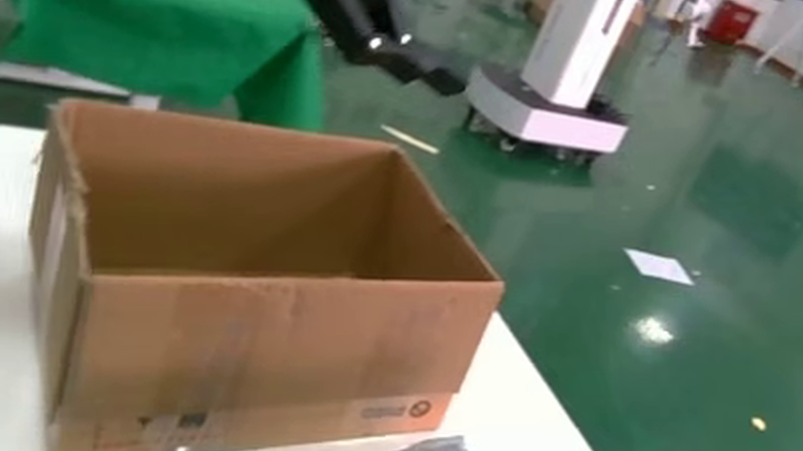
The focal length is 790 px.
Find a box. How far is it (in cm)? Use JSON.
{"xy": [248, 284], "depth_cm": 51.9}
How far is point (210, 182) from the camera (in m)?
0.720
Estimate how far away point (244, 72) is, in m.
1.612
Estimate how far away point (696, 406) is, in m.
2.306
